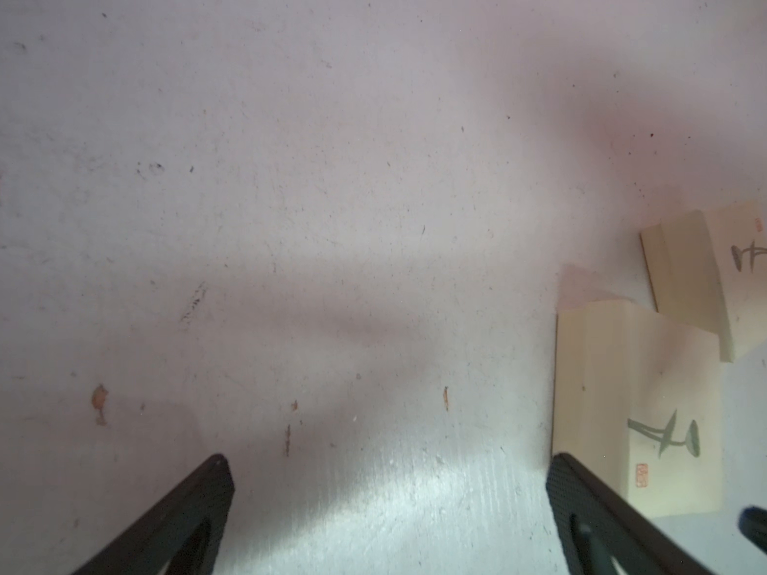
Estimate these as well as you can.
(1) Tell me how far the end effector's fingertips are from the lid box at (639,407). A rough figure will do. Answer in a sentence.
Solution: The separation between the fingertips and the lid box at (639,407) measures 12 centimetres.
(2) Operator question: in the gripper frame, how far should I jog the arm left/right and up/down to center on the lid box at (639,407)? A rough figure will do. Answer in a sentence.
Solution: In gripper coordinates, pointing the fingers straight at the lid box at (639,407) calls for a shift of 11 centimetres to the right and 2 centimetres down.
